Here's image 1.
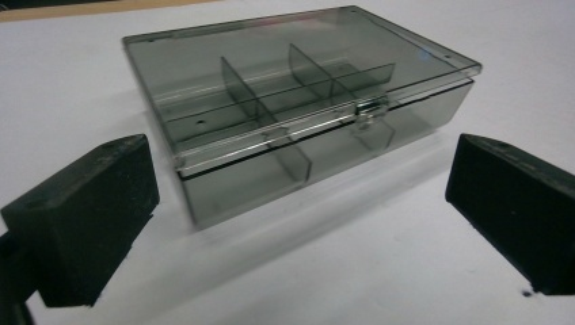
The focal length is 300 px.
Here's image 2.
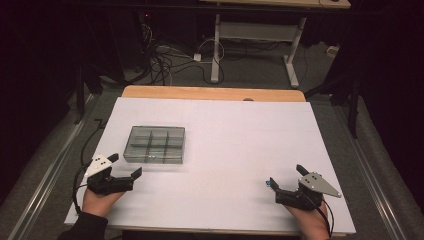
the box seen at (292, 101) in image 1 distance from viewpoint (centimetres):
22.1
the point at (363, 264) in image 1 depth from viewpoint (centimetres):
14.2
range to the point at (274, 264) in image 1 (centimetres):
13.9
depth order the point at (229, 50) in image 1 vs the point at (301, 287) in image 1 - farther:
point at (229, 50) in image 1
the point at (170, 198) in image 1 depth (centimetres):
15.9
